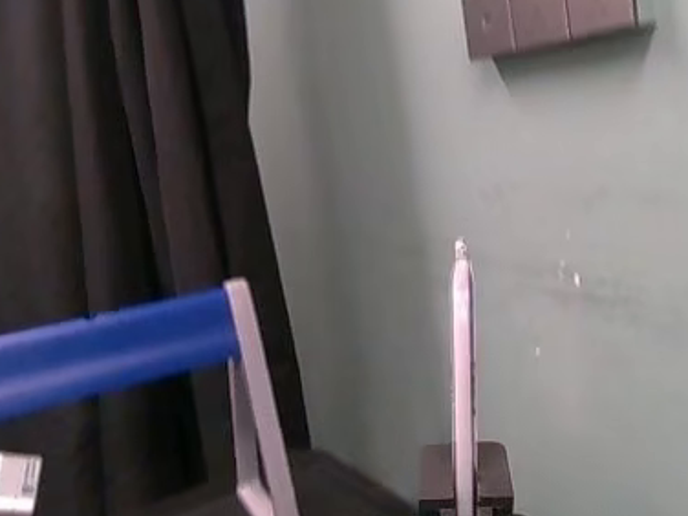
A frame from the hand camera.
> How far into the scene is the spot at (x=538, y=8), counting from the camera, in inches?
Around 31 inches.
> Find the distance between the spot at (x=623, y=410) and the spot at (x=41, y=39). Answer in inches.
Around 42 inches, point to point.
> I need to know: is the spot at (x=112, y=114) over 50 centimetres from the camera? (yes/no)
Yes.
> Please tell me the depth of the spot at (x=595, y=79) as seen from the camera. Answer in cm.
The camera is 79 centimetres from the spot at (x=595, y=79).
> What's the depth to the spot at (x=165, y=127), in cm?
It's about 104 centimetres away.
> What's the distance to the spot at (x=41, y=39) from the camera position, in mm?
It's about 1211 millimetres away.
